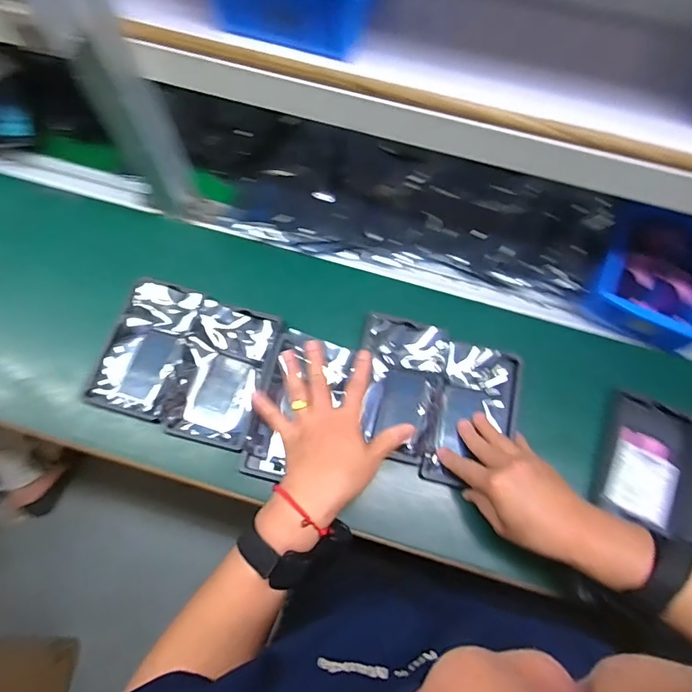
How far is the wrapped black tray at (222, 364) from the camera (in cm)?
52.0
